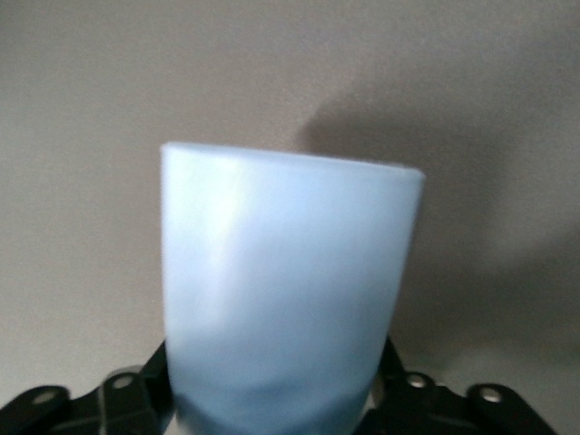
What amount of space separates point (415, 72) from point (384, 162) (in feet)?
0.115

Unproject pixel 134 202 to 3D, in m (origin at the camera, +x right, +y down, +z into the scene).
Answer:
(-0.090, -0.009, 0.218)

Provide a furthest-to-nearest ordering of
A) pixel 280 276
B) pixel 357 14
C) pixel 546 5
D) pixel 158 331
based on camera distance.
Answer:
pixel 158 331 → pixel 357 14 → pixel 546 5 → pixel 280 276

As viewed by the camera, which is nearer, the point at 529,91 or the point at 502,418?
the point at 502,418

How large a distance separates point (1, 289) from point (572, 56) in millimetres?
405

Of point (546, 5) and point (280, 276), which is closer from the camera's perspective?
point (280, 276)

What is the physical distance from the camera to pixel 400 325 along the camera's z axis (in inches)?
6.46

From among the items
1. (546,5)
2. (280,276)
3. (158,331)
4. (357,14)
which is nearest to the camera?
(280,276)

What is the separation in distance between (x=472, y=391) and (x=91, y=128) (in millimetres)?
227

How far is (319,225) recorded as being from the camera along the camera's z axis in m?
0.087

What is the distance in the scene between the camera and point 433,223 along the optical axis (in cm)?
14.6

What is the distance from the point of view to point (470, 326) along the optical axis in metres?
0.150

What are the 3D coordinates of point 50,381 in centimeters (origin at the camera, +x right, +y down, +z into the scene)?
(-20.4, 14.0, 32.1)

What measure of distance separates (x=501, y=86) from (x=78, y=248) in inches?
10.25

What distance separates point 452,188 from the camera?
13.9 cm

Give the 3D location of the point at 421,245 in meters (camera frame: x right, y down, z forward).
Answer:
(0.053, 0.011, 0.150)

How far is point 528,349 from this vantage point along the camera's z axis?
5.60 inches

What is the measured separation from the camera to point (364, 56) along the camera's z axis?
0.141 metres

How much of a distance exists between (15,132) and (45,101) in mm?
43

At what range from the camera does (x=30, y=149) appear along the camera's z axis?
0.250 m

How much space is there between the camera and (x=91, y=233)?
9.63 inches

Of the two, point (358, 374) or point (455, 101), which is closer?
point (358, 374)

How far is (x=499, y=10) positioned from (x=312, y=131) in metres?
0.077
